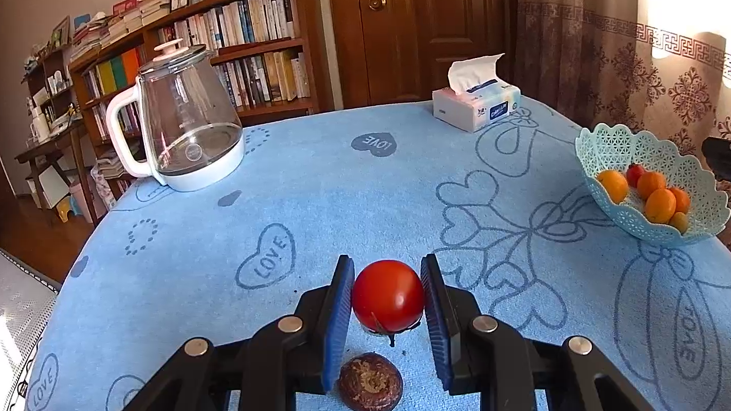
Query: Do you know how wide the tomato is?
Result: The real width of the tomato is roughly 1.1 in.
Query: Of the table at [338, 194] and the tomato, which is a longer way from the camera?
Result: Out of the table and the tomato, the one further from the camera is the table.
Query: Next, the distance between the tomato at [387, 295] and the table.
Result: The segment joining the tomato and the table has a length of 10.3 in.
